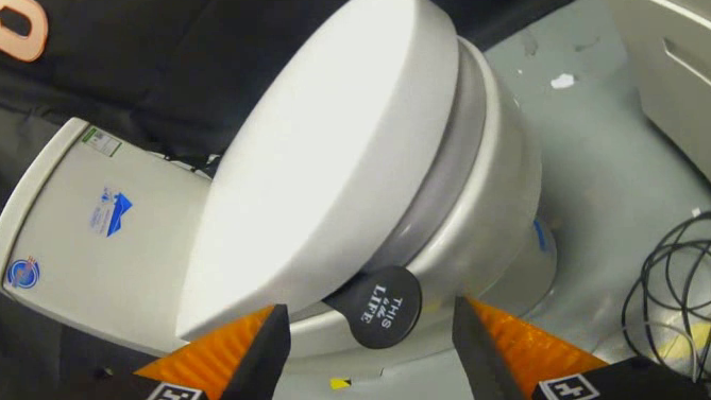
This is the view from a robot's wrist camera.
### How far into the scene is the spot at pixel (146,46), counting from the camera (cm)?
It's 73.5cm away.

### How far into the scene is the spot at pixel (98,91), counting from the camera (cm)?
It's 84.1cm away.

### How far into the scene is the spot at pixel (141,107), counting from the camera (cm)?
It's 91.6cm away.

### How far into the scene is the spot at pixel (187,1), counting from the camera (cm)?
It's 64.3cm away.

